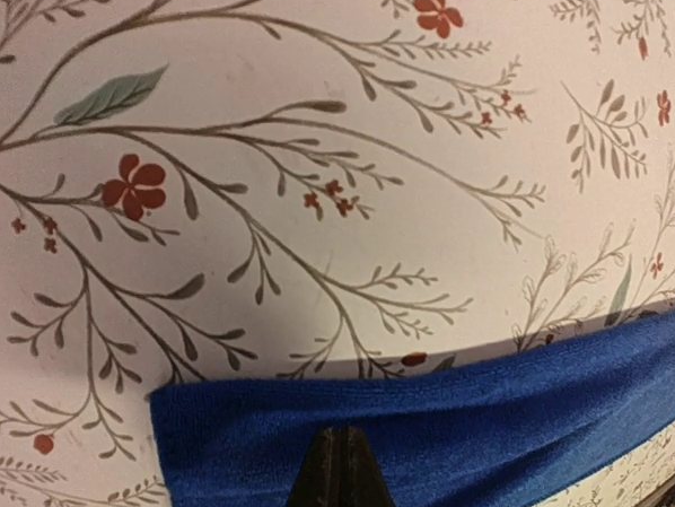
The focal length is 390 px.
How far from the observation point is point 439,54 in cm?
9.2

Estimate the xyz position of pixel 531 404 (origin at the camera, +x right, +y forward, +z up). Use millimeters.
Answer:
(80, 137, -63)

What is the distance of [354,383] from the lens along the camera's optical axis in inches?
4.46

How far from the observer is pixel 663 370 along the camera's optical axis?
16.8cm

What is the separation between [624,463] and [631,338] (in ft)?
0.587

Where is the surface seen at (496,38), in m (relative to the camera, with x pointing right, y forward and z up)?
(0.047, 0.094, 0.063)

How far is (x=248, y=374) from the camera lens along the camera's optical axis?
0.104 meters

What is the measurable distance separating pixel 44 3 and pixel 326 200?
0.090 meters

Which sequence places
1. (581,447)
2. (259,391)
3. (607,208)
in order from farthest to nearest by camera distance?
(581,447), (607,208), (259,391)

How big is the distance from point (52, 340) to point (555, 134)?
166mm

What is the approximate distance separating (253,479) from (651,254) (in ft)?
0.655

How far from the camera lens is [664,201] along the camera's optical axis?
13.9 centimetres

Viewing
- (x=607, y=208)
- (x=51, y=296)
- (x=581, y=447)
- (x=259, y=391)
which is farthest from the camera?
(x=581, y=447)

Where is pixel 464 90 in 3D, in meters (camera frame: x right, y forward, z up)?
(0.035, 0.097, 0.045)

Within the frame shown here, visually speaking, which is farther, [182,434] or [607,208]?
[607,208]

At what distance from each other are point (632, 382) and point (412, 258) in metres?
0.159

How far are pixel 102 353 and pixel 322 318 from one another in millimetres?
63

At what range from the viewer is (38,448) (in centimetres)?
9.2

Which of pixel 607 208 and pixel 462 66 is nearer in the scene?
pixel 462 66

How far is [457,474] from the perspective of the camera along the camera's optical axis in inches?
5.34

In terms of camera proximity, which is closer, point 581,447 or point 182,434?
point 182,434

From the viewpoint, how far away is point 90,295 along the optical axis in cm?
8.5

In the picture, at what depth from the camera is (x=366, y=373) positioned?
0.115 m
